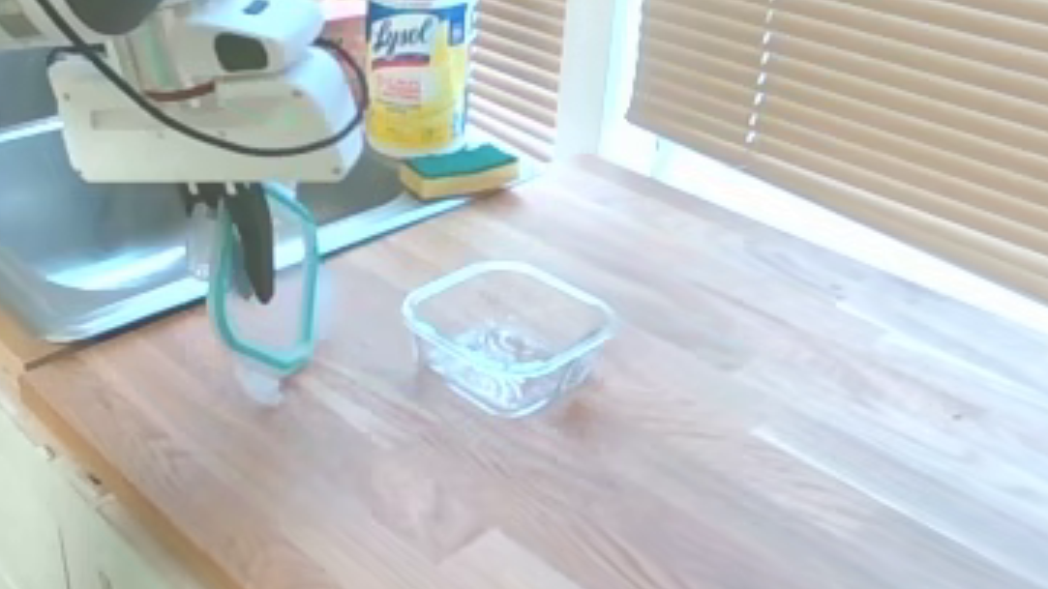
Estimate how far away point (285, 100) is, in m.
0.684
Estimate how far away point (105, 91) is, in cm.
72.3
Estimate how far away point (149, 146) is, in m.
0.737
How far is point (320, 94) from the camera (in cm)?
66.7
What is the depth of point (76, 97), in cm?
73.4
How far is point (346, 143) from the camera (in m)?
0.689
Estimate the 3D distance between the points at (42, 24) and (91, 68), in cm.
16.7
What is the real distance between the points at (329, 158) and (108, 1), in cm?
17.9
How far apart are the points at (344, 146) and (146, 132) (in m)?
0.135
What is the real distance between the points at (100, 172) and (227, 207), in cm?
9.0
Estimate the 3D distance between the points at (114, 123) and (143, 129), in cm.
2.3
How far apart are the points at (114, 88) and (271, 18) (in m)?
0.121
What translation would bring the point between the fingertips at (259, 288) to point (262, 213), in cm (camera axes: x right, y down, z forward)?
0.5, -5.0, -3.5
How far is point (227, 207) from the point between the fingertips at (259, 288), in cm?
7.3
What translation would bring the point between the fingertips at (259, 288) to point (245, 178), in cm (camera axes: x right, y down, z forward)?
-0.3, -7.0, -6.7
